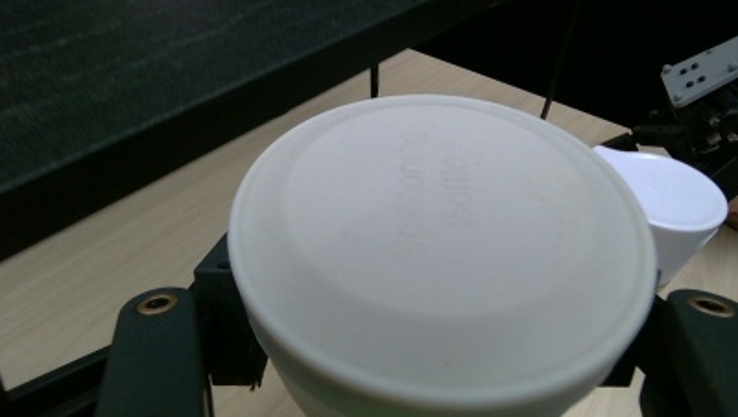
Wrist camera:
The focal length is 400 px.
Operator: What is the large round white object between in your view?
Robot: Your two black gripper fingers
Operator: distance camera the white lid at <443, 253>
(in inches) A rough figure will do.
Robot: 3
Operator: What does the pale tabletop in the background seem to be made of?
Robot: It seems to be made of wood or a wood-look material.
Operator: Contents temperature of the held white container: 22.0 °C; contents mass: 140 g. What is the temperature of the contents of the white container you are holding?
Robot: 22.0 °C
Operator: please estimate depth for the point at <93, 333>
(in inches) A rough figure will do.
Robot: 10
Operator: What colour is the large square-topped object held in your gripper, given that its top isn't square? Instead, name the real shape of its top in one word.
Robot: Round
Operator: How far off is the point at <489, 181> from the point at <93, 333>, in inches? A rough figure will do.
Robot: 11
